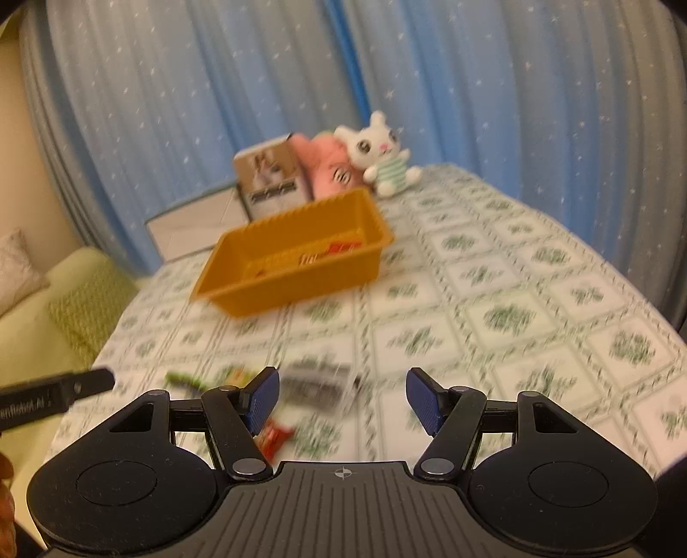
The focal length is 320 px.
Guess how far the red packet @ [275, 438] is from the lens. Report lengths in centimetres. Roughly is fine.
24
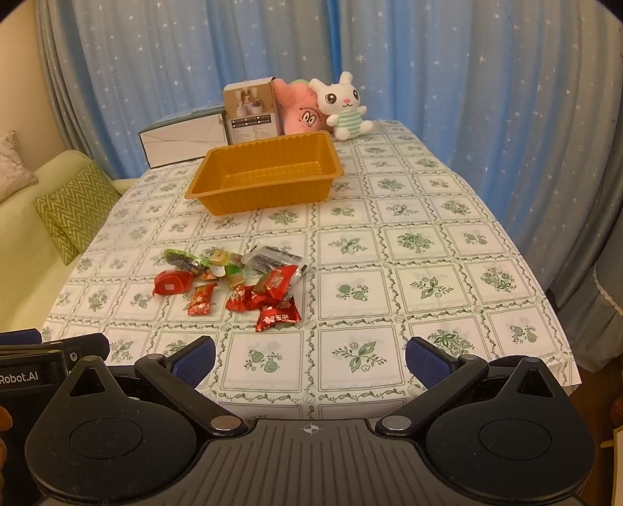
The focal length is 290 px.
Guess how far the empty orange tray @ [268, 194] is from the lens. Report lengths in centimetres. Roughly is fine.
48
